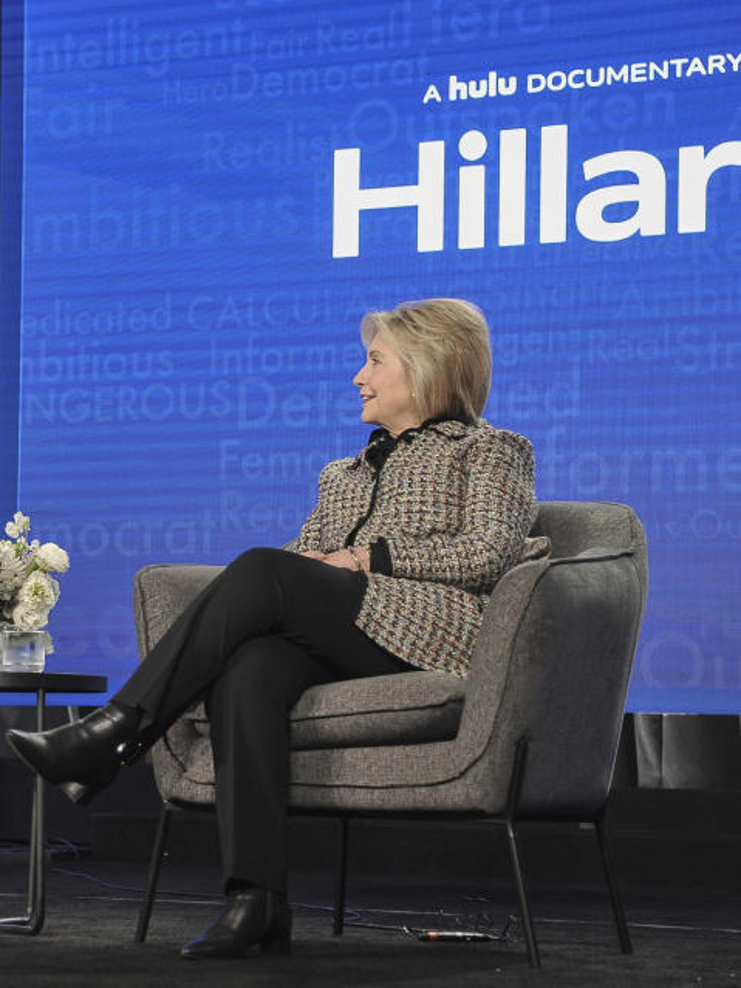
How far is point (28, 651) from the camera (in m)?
6.211
